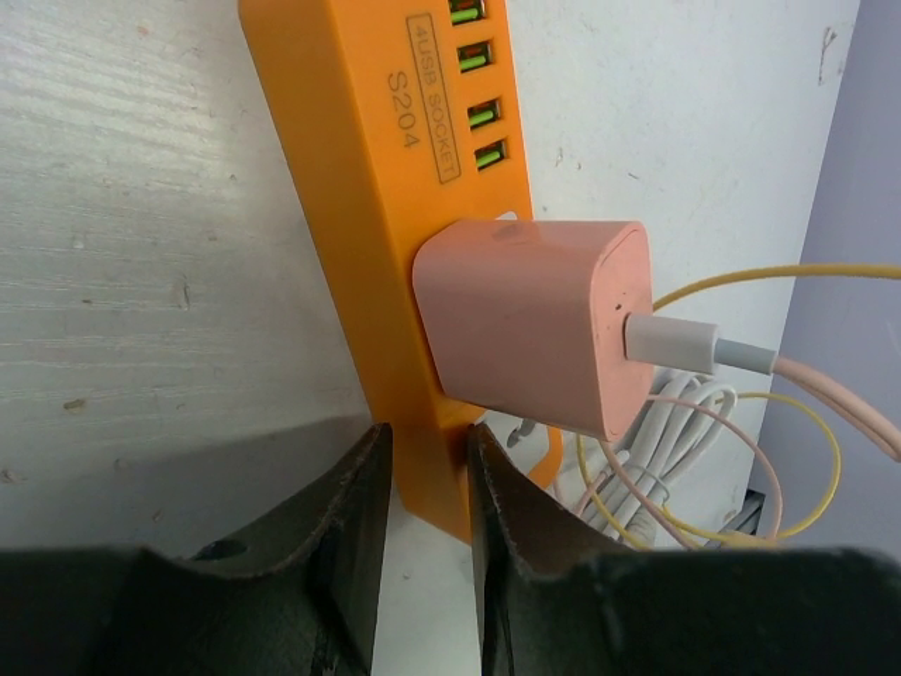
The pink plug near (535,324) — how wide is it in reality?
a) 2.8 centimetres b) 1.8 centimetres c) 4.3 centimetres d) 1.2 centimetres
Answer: c
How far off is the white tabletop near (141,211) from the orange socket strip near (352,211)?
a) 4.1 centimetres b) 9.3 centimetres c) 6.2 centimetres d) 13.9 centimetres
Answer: a
